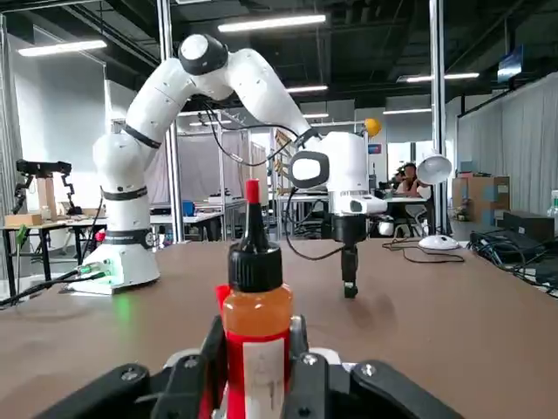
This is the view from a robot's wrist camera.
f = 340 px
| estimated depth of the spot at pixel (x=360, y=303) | 71 cm |
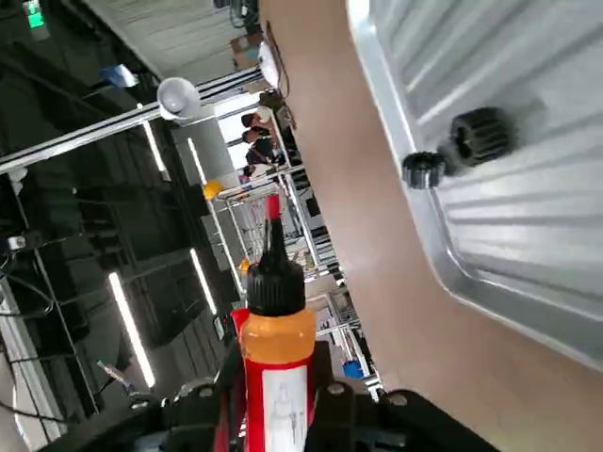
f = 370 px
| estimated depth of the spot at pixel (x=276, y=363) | 12 cm |
